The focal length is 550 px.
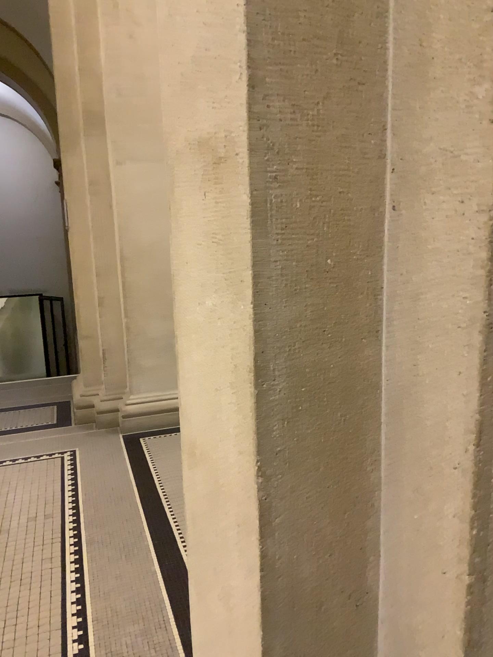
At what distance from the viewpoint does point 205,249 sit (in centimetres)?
85

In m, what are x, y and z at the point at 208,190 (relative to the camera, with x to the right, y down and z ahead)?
(-0.05, -0.19, 0.80)

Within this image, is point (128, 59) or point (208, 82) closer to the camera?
point (208, 82)

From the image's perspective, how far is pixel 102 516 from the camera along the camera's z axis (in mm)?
3018

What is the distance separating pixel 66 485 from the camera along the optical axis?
340 centimetres

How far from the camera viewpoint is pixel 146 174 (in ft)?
13.4

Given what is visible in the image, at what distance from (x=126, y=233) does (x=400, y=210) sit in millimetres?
3708

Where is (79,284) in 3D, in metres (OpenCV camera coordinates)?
(-1.31, -0.29, 4.31)

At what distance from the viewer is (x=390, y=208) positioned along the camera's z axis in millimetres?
689

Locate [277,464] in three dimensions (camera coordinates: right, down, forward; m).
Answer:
(0.04, 0.19, 0.72)

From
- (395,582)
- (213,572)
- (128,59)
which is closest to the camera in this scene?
(395,582)

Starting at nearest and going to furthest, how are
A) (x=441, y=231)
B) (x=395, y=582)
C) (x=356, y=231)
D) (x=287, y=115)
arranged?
(x=441, y=231)
(x=287, y=115)
(x=356, y=231)
(x=395, y=582)

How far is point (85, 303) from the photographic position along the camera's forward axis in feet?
14.3

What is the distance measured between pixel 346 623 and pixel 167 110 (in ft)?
2.96

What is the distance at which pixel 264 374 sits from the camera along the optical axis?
2.26ft

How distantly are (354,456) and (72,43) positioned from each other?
163 inches

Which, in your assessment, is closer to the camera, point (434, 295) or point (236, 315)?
point (434, 295)

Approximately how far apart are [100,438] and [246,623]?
141 inches

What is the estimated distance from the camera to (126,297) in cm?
424

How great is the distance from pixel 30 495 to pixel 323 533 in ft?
9.78

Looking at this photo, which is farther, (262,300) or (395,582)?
(395,582)

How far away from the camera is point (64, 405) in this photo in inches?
195

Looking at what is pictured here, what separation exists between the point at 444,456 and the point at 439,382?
9 centimetres
